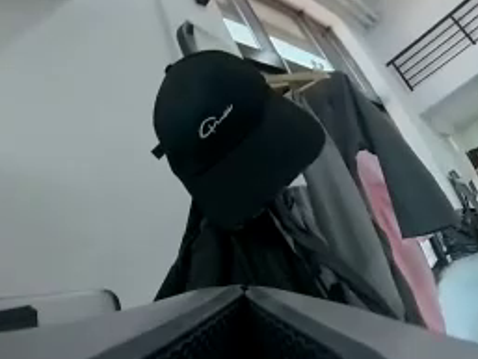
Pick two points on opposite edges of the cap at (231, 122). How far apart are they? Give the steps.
Physical size ~ 15.1 cm
Edges: (176, 175), (270, 87)
Apparent size = sqrt((270 - 176)**2 + (175 - 87)**2) = 129 px
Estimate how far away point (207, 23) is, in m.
1.71
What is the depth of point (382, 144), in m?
0.60
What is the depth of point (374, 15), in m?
5.46
